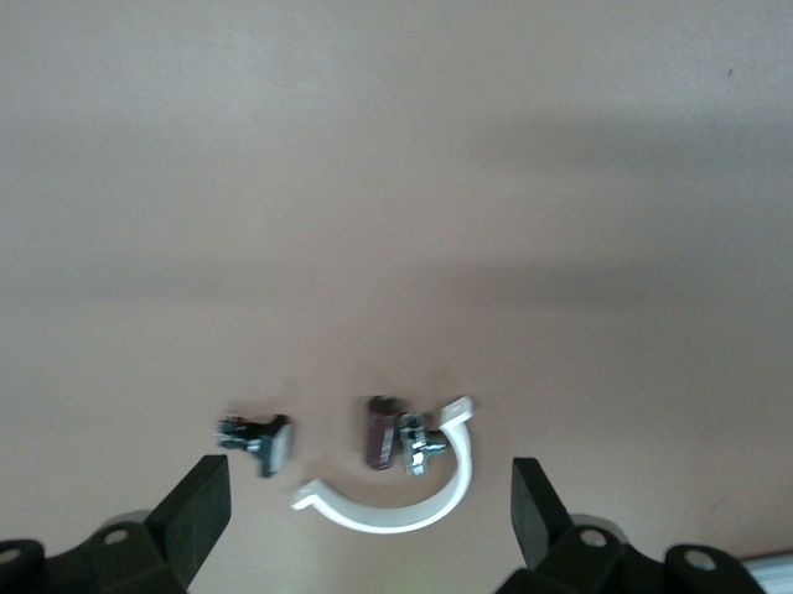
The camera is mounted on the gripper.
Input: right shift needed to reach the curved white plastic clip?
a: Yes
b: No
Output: b
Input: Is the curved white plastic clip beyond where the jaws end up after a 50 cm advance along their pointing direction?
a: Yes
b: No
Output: b
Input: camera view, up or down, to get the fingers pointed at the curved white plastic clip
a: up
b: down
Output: b
